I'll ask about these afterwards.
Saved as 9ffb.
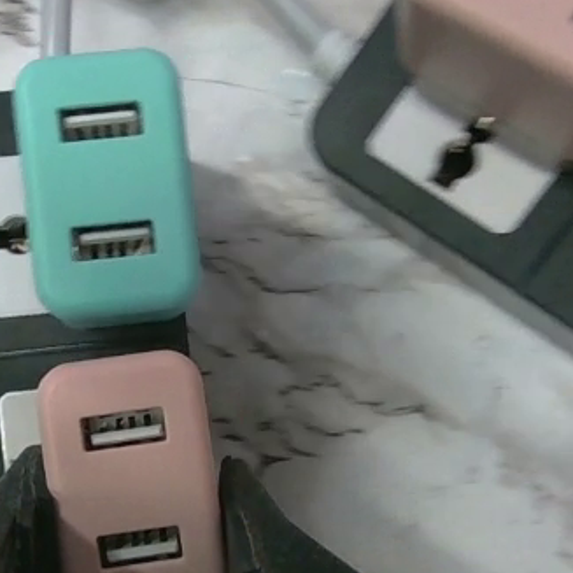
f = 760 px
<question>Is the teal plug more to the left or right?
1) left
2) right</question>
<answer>1</answer>
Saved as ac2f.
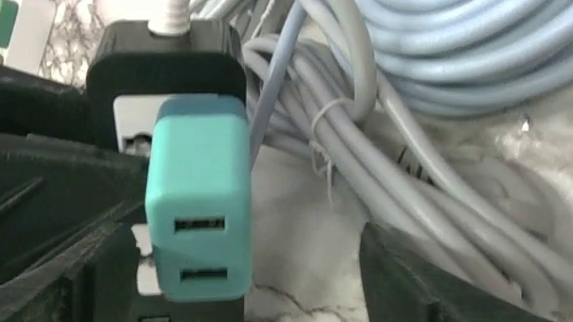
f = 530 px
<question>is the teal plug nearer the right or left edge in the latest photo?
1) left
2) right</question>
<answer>1</answer>
